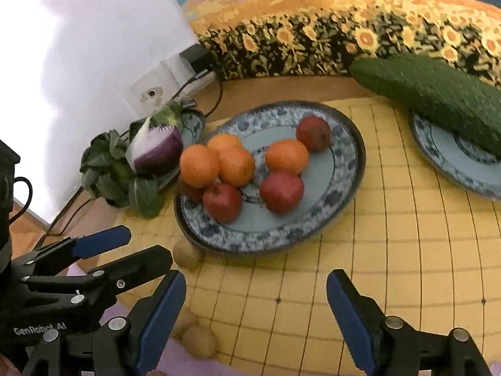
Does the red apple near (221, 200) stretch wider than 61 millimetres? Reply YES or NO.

NO.

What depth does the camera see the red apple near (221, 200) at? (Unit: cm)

The depth is 18.8 centimetres.

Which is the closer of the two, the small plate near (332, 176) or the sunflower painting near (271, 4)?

The nearer one is the small plate.

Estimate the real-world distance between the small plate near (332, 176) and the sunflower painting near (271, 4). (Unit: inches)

approx 9.5 inches

